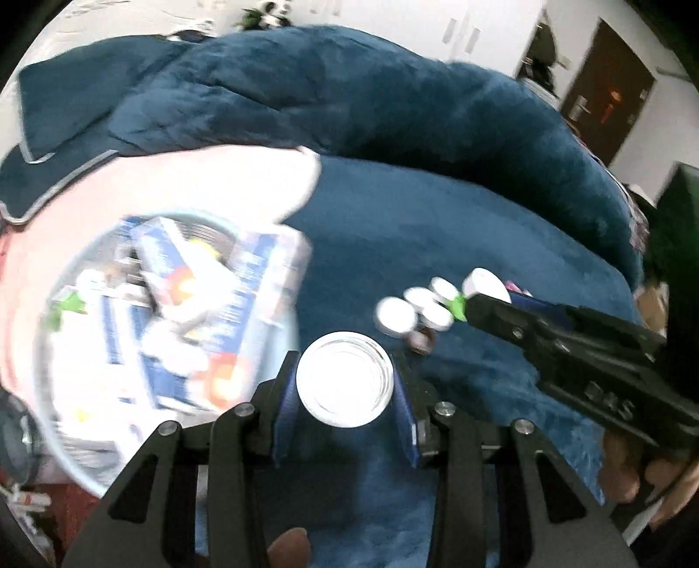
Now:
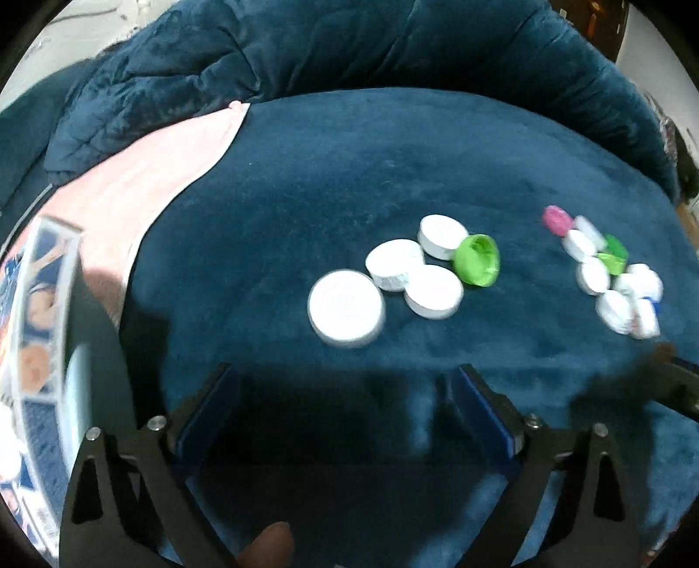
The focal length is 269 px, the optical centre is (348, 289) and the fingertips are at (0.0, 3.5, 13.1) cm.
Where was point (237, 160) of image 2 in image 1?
[317, 205]
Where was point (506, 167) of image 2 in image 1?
[493, 251]
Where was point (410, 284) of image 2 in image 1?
[427, 311]
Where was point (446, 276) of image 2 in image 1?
[445, 312]
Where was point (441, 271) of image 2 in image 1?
[443, 309]
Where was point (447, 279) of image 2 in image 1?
[445, 313]
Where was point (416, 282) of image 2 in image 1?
[430, 310]
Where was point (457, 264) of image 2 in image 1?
[452, 308]
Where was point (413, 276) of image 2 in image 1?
[426, 307]
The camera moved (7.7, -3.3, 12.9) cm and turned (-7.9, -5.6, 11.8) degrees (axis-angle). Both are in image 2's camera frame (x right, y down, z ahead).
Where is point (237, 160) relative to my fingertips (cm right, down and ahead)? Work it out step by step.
Same point in image 1: (317, 205)
Lens distortion: too large to triangulate
Depth by eye ≈ 24.2 cm
Right of the camera ≈ -11.7 cm
Down from the camera ≈ -13.6 cm
From the fingertips = (right, down, depth) - fingertips = (-11.7, -13.6, 24.2) - (0.0, 3.5, 13.1) = (-11.7, -17.1, 11.1) cm
Between the fingers? no
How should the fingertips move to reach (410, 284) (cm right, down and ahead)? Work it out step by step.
Same point in image 1: (427, 311)
Lens distortion: too large to triangulate
Depth by eye ≈ 14.1 cm
Right of the camera = (x - centre x) * depth / focal length = (410 - 348) * 14.1 / 269 = 3.2 cm
Down from the camera = (y - centre y) * depth / focal length = (284 - 289) * 14.1 / 269 = -0.3 cm
From the fingertips = (right, down, depth) - fingertips = (3.2, -0.3, 14.1) - (0.0, 3.5, 13.1) = (3.2, -3.8, 1.0) cm
Between the fingers? no
